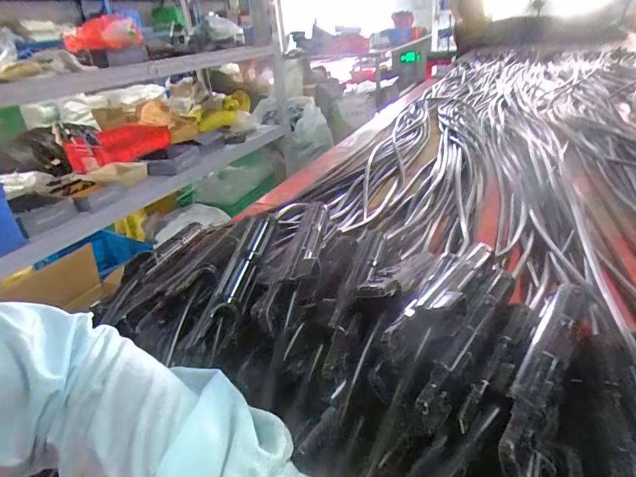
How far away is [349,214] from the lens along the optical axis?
2.278 feet

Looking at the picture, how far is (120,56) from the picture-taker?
64.93 inches

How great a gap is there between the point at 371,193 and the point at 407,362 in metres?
0.549

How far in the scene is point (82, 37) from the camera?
176.1 cm

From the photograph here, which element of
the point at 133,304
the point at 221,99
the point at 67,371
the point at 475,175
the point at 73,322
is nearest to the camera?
the point at 67,371

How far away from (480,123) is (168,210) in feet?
5.557

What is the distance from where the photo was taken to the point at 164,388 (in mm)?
254

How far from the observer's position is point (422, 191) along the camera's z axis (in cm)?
72.2

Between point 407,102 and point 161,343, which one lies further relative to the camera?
point 407,102

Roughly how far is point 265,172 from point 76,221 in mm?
1667

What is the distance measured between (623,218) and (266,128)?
1851mm

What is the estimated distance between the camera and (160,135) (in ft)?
6.945

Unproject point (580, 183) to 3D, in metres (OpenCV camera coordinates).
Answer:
(0.464, -0.097, 0.700)

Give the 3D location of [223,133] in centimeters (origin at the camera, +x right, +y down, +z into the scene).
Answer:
(-51.1, -56.7, 215.3)

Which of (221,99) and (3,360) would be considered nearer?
(3,360)

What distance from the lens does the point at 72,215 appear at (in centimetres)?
140.7

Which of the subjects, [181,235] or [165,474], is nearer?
[165,474]

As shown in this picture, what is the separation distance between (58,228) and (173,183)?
0.446m

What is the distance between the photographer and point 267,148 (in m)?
2.688

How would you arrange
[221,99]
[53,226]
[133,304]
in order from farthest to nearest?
[221,99], [53,226], [133,304]

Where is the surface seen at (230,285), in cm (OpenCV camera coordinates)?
(-7.7, 4.1, 35.2)

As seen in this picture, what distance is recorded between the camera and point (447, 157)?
2.870 feet

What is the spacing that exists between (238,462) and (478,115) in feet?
3.861
